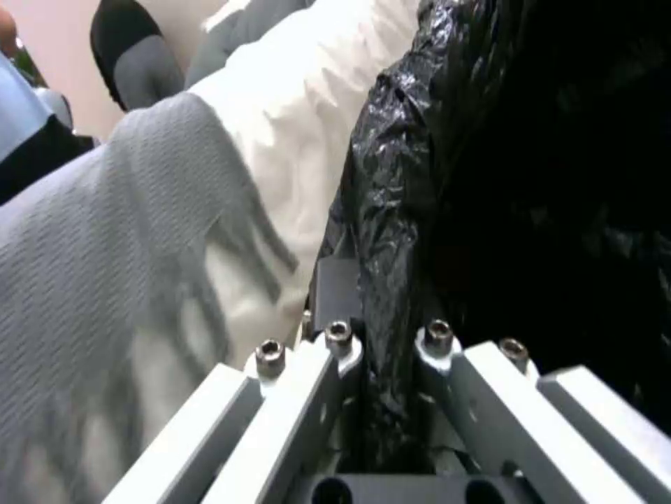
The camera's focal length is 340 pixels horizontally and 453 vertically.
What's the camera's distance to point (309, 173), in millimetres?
about 462 mm
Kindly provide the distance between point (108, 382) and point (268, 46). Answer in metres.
about 0.38 m
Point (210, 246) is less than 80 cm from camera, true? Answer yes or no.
yes
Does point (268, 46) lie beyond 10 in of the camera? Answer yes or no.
yes
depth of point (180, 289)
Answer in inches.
about 12 in
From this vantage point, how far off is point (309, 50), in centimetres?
about 51 cm
